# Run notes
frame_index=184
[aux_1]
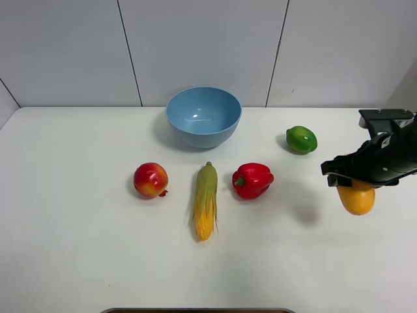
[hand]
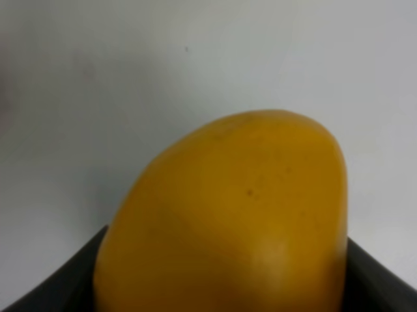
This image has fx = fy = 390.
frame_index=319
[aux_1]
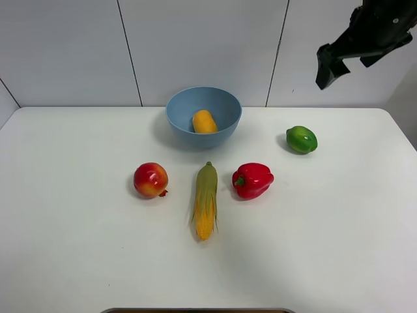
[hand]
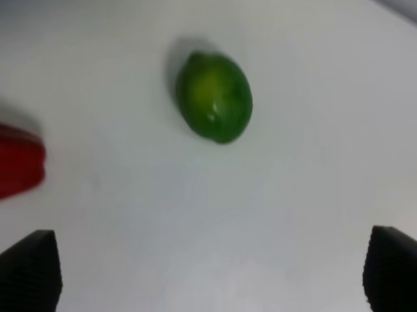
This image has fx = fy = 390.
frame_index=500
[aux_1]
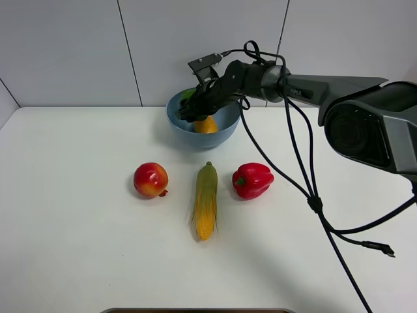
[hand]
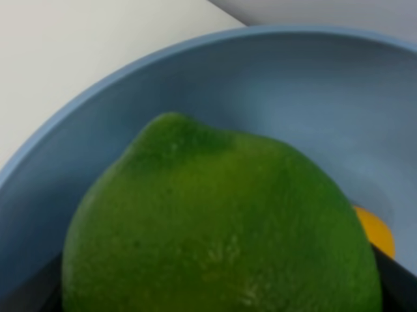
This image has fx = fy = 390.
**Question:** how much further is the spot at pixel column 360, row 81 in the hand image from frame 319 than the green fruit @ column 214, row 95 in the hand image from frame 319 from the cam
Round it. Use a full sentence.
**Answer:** Relative to the camera, the spot at pixel column 360, row 81 in the hand image from frame 319 is deeper than the green fruit @ column 214, row 95 in the hand image from frame 319 by 10 centimeters.

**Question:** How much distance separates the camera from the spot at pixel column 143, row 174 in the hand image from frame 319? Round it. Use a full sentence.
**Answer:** The estimated depth of the spot at pixel column 143, row 174 in the hand image from frame 319 from the camera is 38 centimeters.

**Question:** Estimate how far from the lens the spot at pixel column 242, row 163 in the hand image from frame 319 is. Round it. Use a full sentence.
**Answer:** The z-distance from the camera to the spot at pixel column 242, row 163 in the hand image from frame 319 is 40 centimeters.

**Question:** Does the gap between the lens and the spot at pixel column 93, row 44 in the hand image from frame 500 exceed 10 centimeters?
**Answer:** yes

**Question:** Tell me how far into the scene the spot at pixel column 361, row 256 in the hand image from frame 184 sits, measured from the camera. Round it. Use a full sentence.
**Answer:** In camera coordinates, the spot at pixel column 361, row 256 in the hand image from frame 184 has a depth of 12 centimeters.

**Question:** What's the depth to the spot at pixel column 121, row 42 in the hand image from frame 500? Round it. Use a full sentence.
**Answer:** The spot at pixel column 121, row 42 in the hand image from frame 500 sits 25 centimeters from the camera.

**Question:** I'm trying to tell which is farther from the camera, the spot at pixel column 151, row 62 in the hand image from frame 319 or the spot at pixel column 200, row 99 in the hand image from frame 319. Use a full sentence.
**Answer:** Comparing the spot at pixel column 151, row 62 in the hand image from frame 319 with the spot at pixel column 200, row 99 in the hand image from frame 319, the object at greater depth is the spot at pixel column 151, row 62 in the hand image from frame 319.

